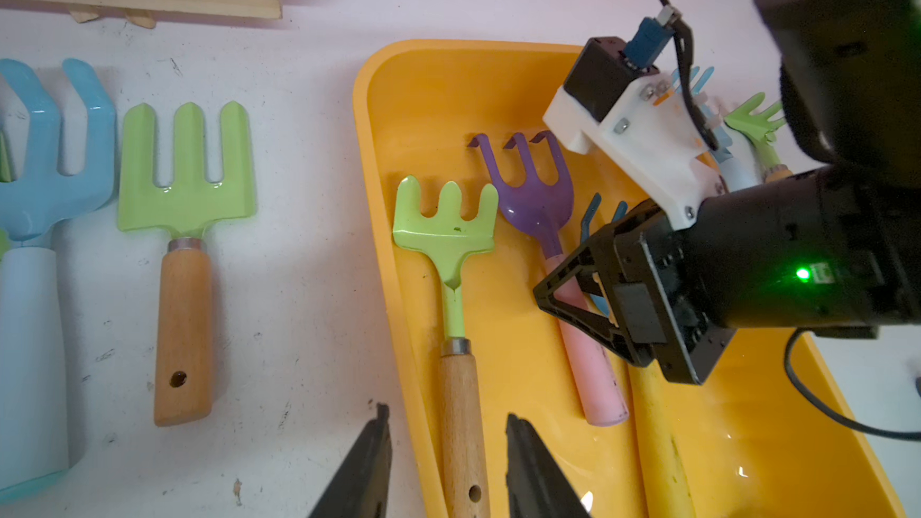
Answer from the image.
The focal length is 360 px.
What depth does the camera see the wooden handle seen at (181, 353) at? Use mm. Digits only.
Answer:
167
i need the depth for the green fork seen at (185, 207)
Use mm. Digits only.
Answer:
213
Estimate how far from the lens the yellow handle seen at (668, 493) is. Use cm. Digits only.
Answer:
21
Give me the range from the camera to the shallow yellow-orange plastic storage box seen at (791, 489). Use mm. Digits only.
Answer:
226
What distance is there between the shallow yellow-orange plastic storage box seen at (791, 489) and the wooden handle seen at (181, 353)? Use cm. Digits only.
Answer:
36
